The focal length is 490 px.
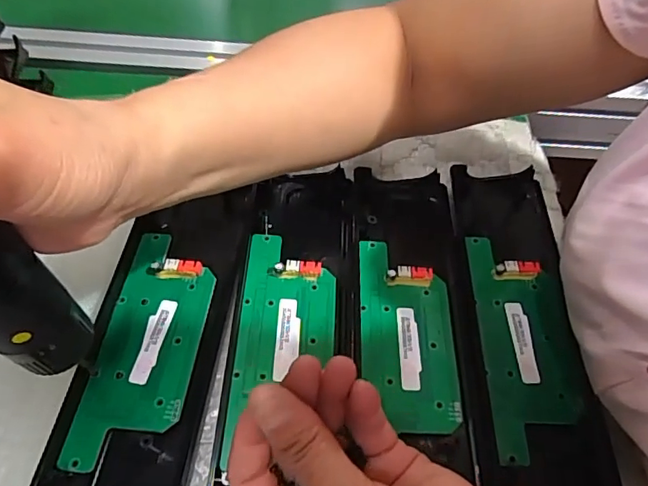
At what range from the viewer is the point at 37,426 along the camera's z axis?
10.13 inches

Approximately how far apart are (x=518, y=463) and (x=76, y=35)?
1.545ft

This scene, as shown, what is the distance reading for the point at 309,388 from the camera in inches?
7.05

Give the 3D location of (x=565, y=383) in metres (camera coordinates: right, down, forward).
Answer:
(0.135, 0.078, 0.276)

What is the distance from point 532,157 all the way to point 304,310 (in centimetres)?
22.3

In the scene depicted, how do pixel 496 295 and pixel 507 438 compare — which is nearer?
pixel 507 438

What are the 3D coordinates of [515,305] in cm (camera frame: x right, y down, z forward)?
(11.7, 3.8, 30.1)

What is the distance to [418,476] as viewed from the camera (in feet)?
0.64

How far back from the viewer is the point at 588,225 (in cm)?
22.8

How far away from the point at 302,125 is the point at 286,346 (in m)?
0.12

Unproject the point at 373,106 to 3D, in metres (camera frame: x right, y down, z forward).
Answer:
(0.028, -0.076, 0.273)

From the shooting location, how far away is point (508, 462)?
25.3 centimetres

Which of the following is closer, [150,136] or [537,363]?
[150,136]

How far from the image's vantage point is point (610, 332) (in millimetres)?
220

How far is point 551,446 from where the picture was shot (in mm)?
257

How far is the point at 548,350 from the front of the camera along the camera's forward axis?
0.29m

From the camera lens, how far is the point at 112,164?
0.519ft

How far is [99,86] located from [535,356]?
39.2 centimetres

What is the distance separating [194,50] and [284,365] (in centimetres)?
30.8

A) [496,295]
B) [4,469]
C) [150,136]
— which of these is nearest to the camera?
[150,136]

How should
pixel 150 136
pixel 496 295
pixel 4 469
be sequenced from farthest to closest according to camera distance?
1. pixel 496 295
2. pixel 4 469
3. pixel 150 136

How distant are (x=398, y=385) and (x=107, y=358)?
161mm

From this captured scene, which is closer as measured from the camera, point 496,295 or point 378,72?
point 378,72
